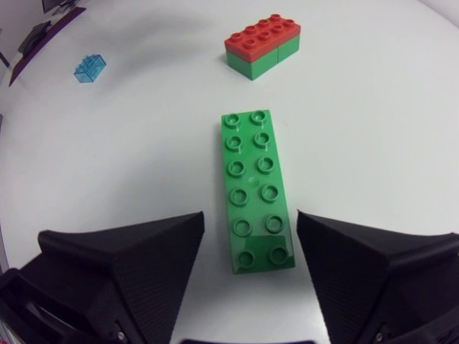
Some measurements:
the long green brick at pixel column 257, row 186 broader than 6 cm no
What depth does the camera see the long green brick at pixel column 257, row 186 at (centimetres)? 11.7 cm or so.
